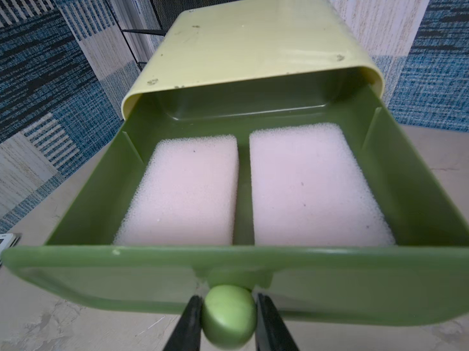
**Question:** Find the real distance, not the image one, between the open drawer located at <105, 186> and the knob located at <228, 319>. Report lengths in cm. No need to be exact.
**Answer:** Looks like 12 centimetres.

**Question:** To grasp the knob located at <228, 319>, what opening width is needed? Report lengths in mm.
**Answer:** 21 millimetres

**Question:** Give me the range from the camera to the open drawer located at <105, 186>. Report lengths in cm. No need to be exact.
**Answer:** Somewhere near 15 centimetres.

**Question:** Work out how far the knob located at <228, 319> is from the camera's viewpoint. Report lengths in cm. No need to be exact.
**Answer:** About 8 centimetres from the camera.

